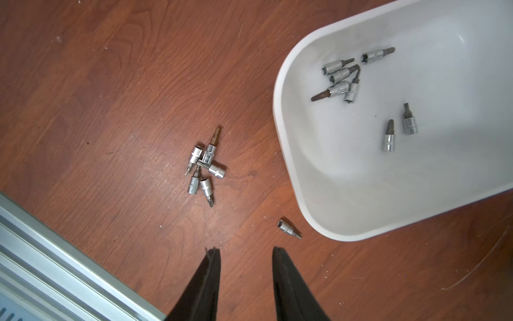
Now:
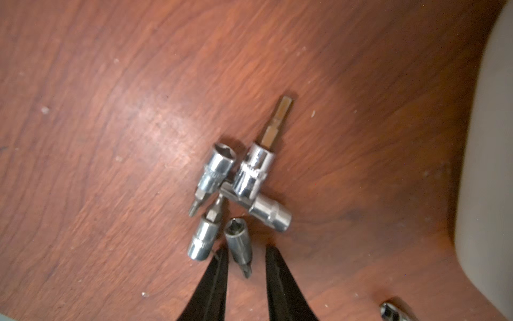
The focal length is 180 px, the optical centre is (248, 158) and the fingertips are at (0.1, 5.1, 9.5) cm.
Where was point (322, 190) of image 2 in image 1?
[238, 162]
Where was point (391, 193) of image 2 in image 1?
[265, 162]
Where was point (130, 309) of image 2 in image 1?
[153, 238]
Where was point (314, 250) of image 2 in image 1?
[240, 192]
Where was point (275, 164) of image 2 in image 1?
[217, 151]
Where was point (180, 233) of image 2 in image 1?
[182, 185]
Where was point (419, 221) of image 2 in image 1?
[280, 174]
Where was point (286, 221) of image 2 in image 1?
[222, 174]
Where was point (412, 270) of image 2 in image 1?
[286, 199]
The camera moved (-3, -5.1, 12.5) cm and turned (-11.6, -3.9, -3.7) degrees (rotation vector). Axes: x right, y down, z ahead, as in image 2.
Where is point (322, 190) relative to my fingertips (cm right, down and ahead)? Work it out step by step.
Same point in image 1: (238, 162)
Lens distortion: small
Without the rotation = (238, 162) rotated by (11.6, 3.9, 3.7) degrees = (251, 125)
Shift in x = 251 - 322 = -71 px
Pixels from centre = 251 - 248 = 3 px
Depth = (focal length * move right - pixels from centre * move ahead) / shift = (180 * (-3) - 3 * 12.5) / (-71) = (-540 - 37.5) / (-71) = -577.5 / (-71) = 8.1 cm
Right of the camera = (x - centre x) * depth / focal length = (322 - 248) * 8.1 / 180 = 3.3 cm
Down from the camera = (y - centre y) * depth / focal length = (190 - 158) * 8.1 / 180 = 1.4 cm
From the fingertips = (right, down, depth) - fingertips = (3.3, 1.4, 8.1) - (0.1, 5.1, 9.5) = (3.2, -3.7, -1.4) cm
Is that point where the fingertips would close? no
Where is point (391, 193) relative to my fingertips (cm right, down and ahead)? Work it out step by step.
Same point in image 1: (265, 162)
Lens distortion: small
Without the rotation = (265, 162) rotated by (11.6, 3.9, 3.7) degrees = (279, 127)
Shift in x = 279 - 391 = -112 px
Pixels from centre = 279 - 248 = 31 px
Depth = (focal length * move right - pixels from centre * move ahead) / shift = (180 * (-3) - 31 * 12.5) / (-112) = (-540 - 387.5) / (-112) = -927.5 / (-112) = 8.3 cm
Right of the camera = (x - centre x) * depth / focal length = (391 - 248) * 8.3 / 180 = 6.6 cm
Down from the camera = (y - centre y) * depth / focal length = (193 - 158) * 8.3 / 180 = 1.6 cm
From the fingertips = (right, down, depth) - fingertips = (6.6, 1.6, 8.3) - (0.1, 5.1, 9.5) = (6.5, -3.5, -1.2) cm
Is that point where the fingertips would close? no
